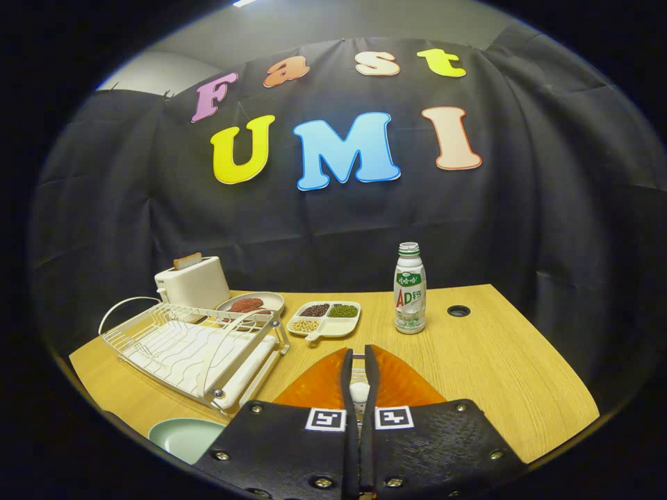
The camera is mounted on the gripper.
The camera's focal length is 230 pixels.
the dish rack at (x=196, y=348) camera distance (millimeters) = 387
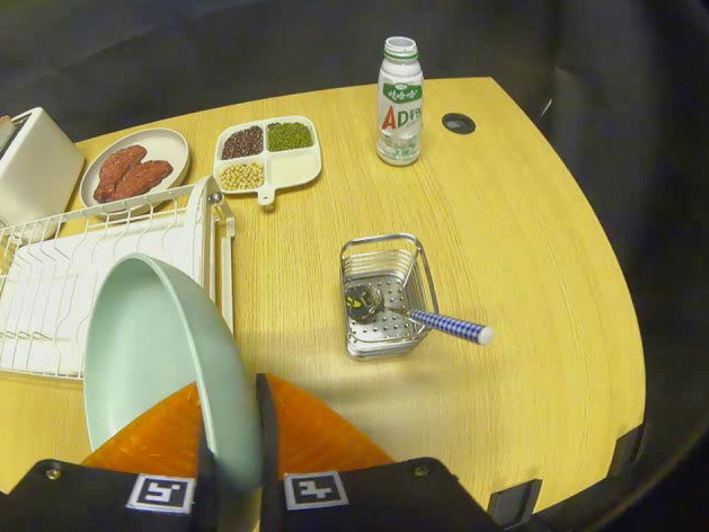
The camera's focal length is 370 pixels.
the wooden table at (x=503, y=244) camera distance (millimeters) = 435
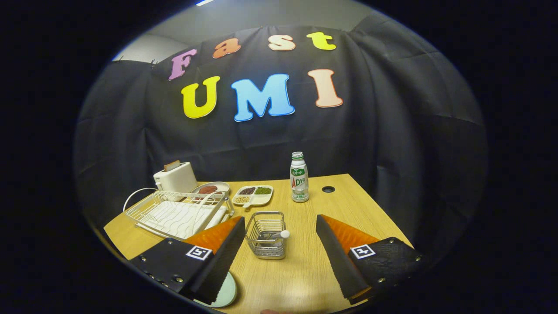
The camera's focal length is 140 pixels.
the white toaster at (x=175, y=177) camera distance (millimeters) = 532
